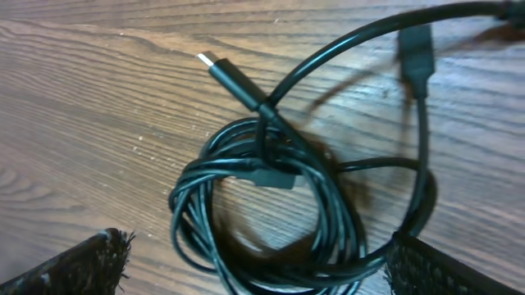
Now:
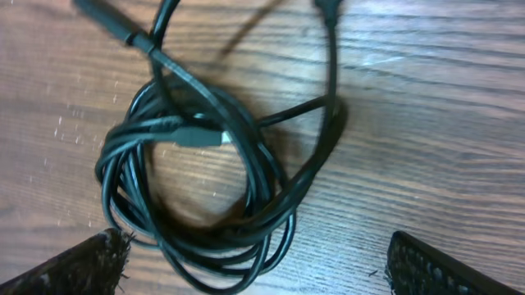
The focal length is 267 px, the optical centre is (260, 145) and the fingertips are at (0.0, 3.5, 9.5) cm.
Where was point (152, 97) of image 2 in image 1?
[235, 137]
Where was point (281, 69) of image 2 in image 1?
[358, 123]
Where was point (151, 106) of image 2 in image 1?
[234, 145]
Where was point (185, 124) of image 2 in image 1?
[265, 166]
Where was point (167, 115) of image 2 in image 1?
[249, 157]
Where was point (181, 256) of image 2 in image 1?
[240, 285]
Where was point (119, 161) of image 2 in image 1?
[191, 191]
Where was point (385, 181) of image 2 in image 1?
[452, 246]
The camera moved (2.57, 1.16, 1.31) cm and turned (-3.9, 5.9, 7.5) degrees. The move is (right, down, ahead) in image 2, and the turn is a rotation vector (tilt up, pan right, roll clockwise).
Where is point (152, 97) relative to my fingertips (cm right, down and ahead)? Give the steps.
In image 1: (235, 137)
Lens distortion: small
Without the rotation = (235, 137) rotated by (3.9, -5.9, -7.5) degrees = (205, 124)
Parallax in x = 205 - 152 = 53 px
Pixels from centre = 205 - 260 = -55 px
Depth = (focal length · move right - pixels from centre · move ahead) / parallax = (267 · 2.57 - (-55) · 1.31) / 53 = (686.19 - (-72.05)) / 53 = 758.24 / 53 = 14.3 cm
Right of the camera = (x - centre x) · depth / focal length = (152 - 260) · 14.3 / 267 = -5.8 cm
Down from the camera = (y - centre y) · depth / focal length = (97 - 145) · 14.3 / 267 = -2.6 cm
From the fingertips = (right, down, depth) - fingertips = (-5.8, -2.6, 14.3) - (0.0, 3.5, 9.5) = (-5.8, -6.1, 4.8) cm
Is that point where the fingertips would close? no
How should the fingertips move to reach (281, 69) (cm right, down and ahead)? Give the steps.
In image 1: (358, 123)
Lens distortion: small
Without the rotation = (358, 123) rotated by (3.9, -5.9, -7.5) degrees = (324, 95)
Parallax in x = 324 - 281 = 43 px
Pixels from centre = 324 - 260 = 64 px
Depth = (focal length · move right - pixels from centre · move ahead) / parallax = (267 · 2.57 - 64 · 1.31) / 43 = (686.19 - 83.84) / 43 = 602.35 / 43 = 14.0 cm
Right of the camera = (x - centre x) · depth / focal length = (281 - 260) · 14.0 / 267 = 1.1 cm
Down from the camera = (y - centre y) · depth / focal length = (69 - 145) · 14.0 / 267 = -4.0 cm
From the fingertips = (right, down, depth) - fingertips = (1.1, -4.0, 14.0) - (0.0, 3.5, 9.5) = (1.1, -7.5, 4.5) cm
Is that point where the fingertips would close? no
